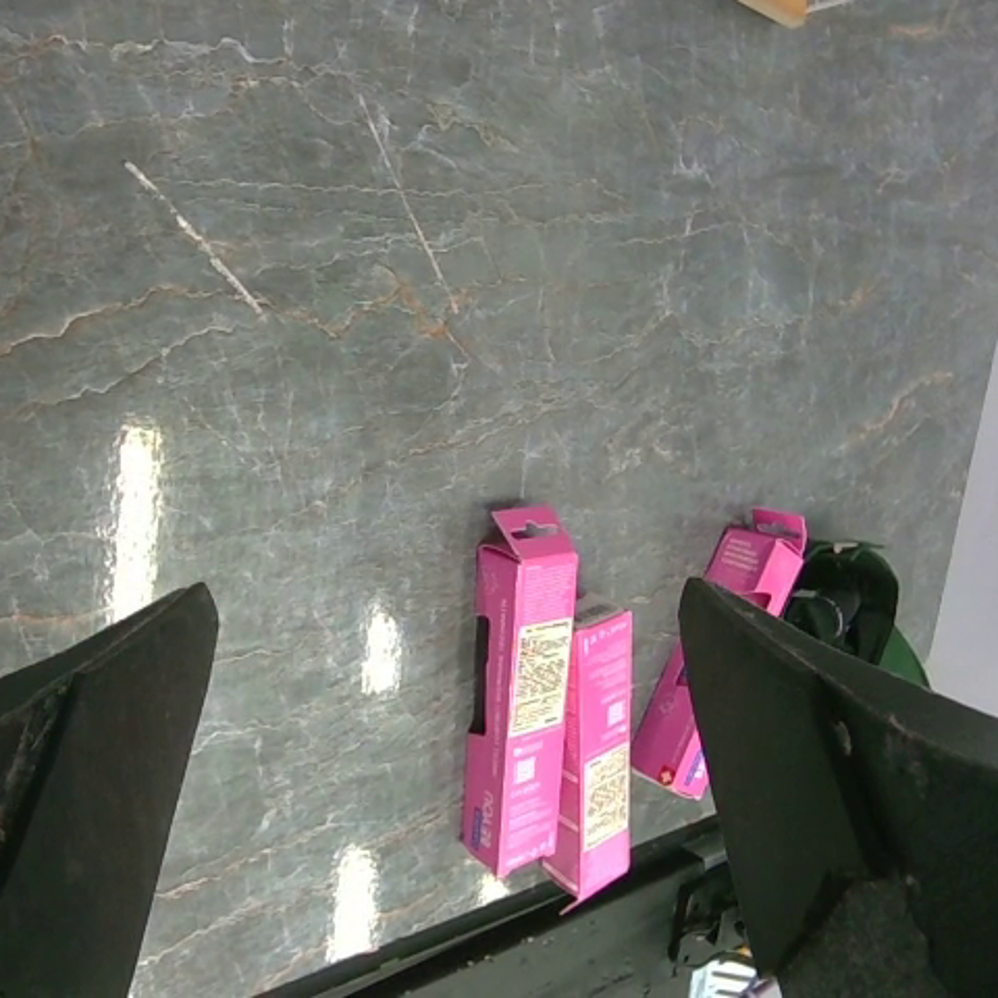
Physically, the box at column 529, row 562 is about 7.0 inches in length.
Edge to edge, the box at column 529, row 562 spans 1.6 inches.
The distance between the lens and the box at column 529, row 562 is 14.3 inches.
